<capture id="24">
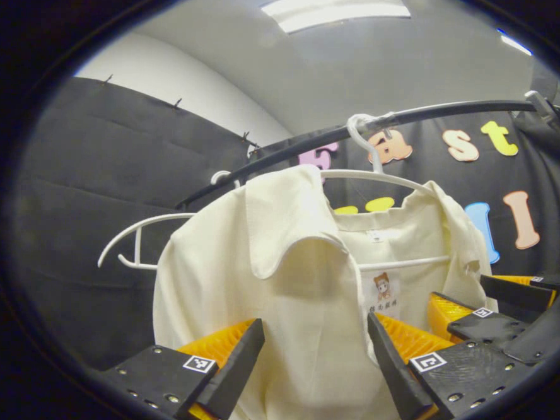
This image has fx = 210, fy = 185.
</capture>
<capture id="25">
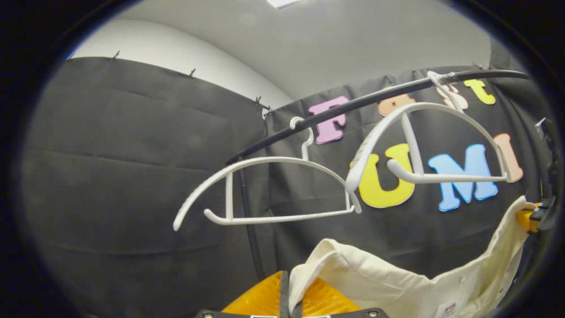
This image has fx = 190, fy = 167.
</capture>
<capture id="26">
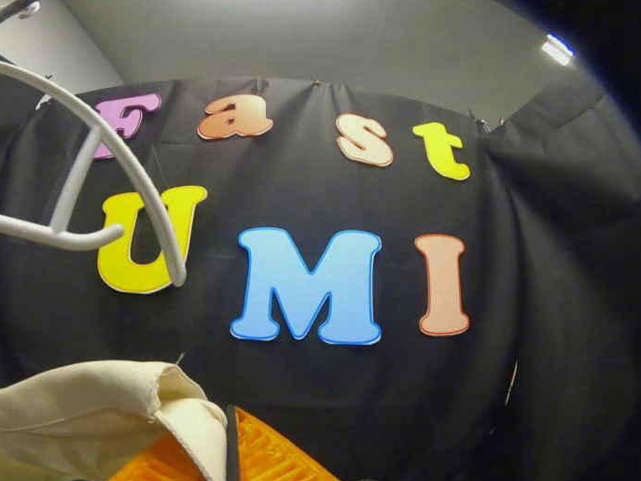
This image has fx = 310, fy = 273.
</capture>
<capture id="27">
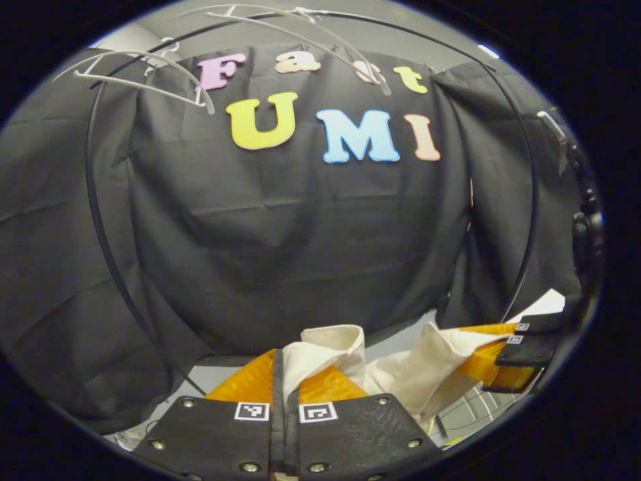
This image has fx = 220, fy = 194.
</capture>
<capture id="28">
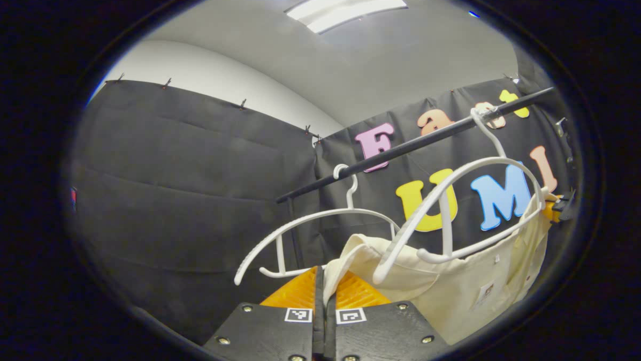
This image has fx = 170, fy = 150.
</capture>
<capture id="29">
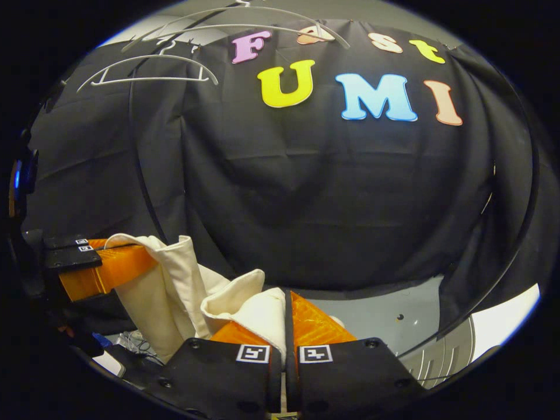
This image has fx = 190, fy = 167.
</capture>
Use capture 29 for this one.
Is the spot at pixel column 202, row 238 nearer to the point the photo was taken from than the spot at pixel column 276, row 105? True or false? False
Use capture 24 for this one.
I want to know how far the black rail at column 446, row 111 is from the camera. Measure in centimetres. 15.4
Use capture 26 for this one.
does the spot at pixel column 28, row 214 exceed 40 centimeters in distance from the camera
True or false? True
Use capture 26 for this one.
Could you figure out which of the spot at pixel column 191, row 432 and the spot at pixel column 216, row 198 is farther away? spot at pixel column 216, row 198
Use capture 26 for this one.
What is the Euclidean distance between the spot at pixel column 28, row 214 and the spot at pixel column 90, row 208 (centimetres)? 22.8
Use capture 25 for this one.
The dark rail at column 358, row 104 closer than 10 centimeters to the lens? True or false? False
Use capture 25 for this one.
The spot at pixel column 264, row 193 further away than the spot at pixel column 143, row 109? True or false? True
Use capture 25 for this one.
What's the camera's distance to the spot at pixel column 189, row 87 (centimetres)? 94.9
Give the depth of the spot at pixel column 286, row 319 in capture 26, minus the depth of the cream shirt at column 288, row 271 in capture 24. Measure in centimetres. 48.5
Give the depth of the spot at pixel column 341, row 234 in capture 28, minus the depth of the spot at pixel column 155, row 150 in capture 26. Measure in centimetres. 23.9
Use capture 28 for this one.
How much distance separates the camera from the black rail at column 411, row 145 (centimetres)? 23.3
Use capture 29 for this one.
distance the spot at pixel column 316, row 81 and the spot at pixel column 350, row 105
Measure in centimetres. 19.2
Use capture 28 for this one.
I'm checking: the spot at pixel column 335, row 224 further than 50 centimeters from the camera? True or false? True
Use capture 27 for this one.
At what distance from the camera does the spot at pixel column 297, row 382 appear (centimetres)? 8.4
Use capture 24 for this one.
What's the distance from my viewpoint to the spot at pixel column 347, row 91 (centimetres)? 188.3
